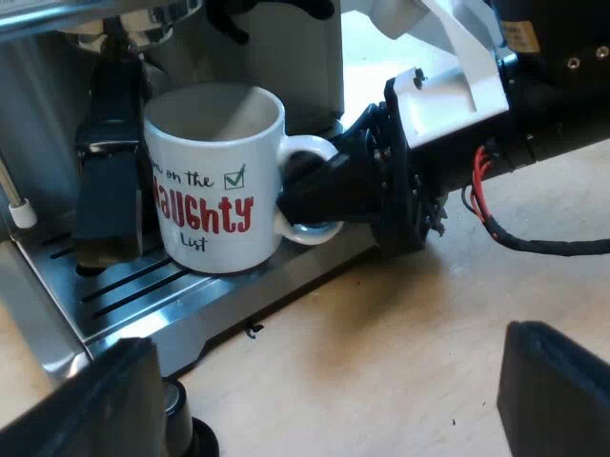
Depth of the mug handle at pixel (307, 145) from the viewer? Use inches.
It's about 12.9 inches away.
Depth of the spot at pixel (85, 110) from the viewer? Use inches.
It's about 14.2 inches away.
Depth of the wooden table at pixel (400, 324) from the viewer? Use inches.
It's about 16.4 inches away.
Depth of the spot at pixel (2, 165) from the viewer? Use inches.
It's about 13.0 inches away.
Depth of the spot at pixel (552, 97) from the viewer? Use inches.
It's about 10.7 inches away.
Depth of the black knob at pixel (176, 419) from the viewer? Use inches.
It's about 11.2 inches away.
